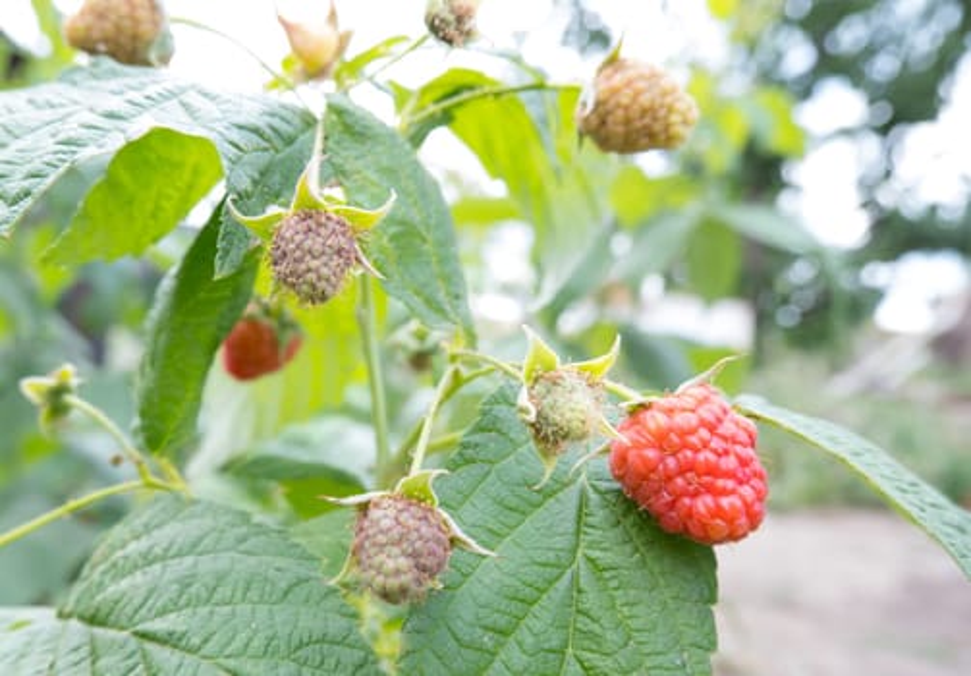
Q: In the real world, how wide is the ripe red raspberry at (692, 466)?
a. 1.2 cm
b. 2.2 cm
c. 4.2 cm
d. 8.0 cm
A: b
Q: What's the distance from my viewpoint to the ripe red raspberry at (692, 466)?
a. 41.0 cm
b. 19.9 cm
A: b
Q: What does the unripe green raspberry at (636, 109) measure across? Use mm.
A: 14 mm.
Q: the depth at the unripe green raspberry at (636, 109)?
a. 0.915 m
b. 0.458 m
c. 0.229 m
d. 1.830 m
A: c
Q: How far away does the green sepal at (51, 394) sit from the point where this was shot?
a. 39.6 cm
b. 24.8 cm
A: b
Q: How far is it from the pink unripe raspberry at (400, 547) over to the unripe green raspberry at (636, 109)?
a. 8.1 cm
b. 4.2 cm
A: a
